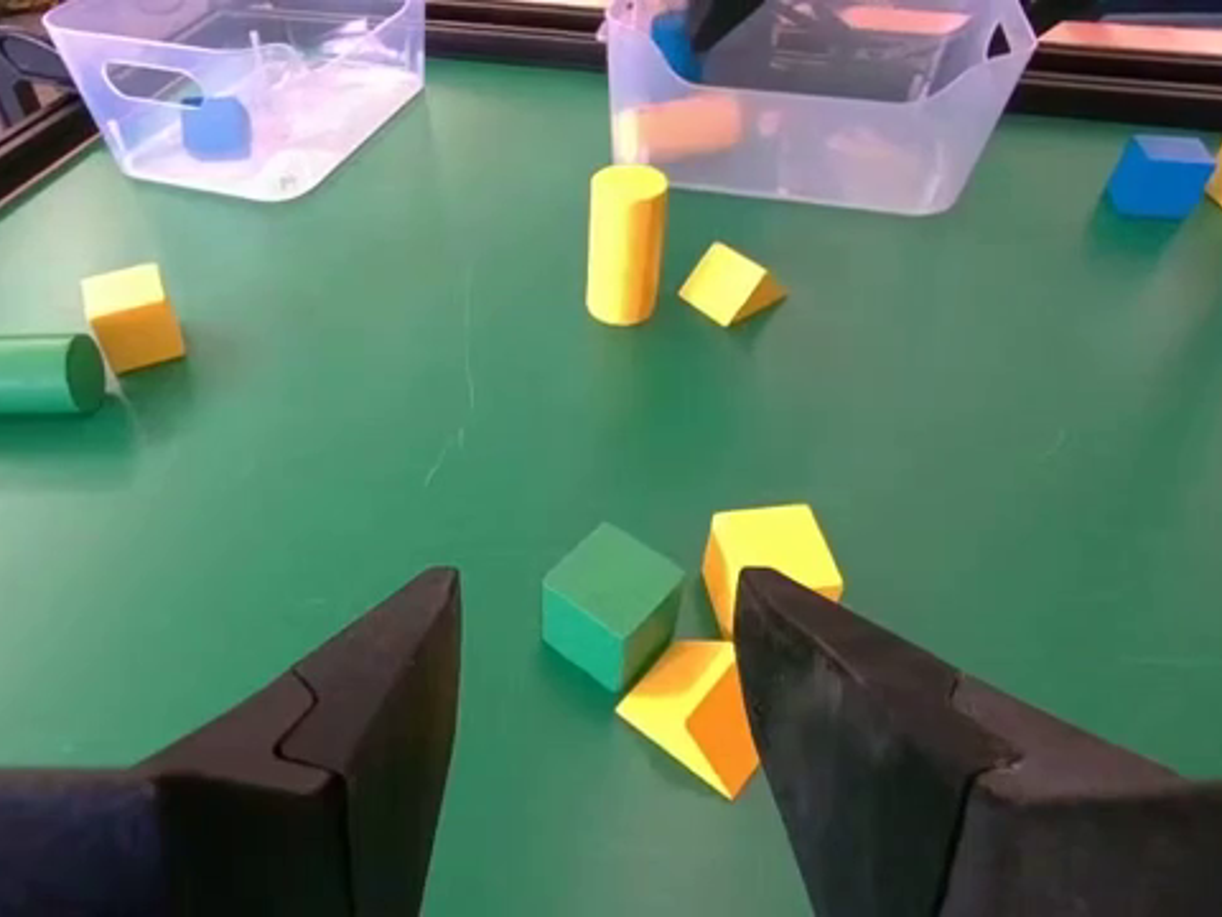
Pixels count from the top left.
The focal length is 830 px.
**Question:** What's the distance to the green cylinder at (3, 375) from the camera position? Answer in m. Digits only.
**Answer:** 0.312

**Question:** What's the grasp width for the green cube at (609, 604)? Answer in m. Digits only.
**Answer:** 0.039

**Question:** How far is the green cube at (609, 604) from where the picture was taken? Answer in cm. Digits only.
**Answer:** 22.5

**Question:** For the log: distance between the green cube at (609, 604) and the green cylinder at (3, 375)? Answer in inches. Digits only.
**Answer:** 9.8

